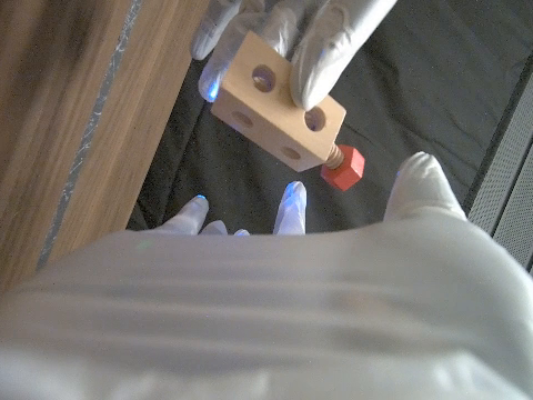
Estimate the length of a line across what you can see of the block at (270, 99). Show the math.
Actual span ≈ 5.6 cm
Endpoints: (228, 70), (333, 142)
Apparent span = √((333 - 228)² + (142 - 70)²) = 127 px
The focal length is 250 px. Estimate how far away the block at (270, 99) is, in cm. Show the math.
Distance = focal length · actual span / apparent span = 250 · 5.6 / 127 = 11.0 cm
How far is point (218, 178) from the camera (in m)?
0.548
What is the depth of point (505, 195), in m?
1.263
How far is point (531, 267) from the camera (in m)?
1.248
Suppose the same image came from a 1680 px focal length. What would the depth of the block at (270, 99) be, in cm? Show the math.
Distance = focal length · actual span / apparent span = 1680 · 5.6 / 127 = 74.1 cm
